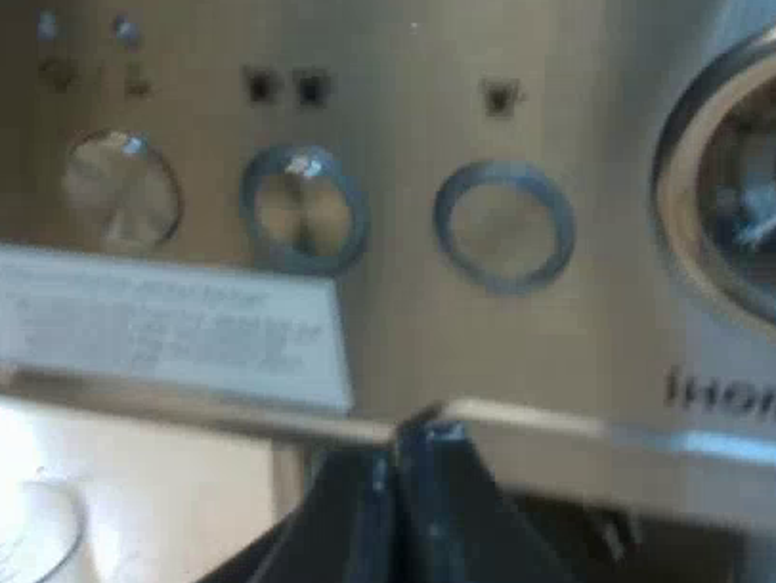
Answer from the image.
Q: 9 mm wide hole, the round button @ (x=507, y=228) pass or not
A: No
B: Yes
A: A
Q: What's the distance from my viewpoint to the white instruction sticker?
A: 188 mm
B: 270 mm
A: A
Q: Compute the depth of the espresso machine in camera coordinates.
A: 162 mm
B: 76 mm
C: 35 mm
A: A
